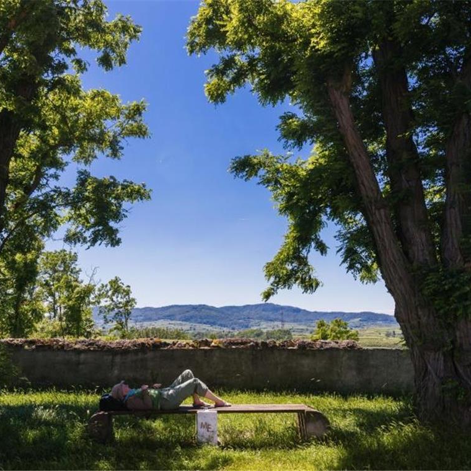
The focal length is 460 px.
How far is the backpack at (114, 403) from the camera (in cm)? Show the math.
Edge pixels: (98, 403), (125, 402)
True span ≈ 35.5 cm
Span in pixels = √((125 - 98)² + (403 - 402)²) = 27 px
Distance from the camera = focal length × true span / span in pixels = 460 × 35.5 / 27 = 604.8 cm
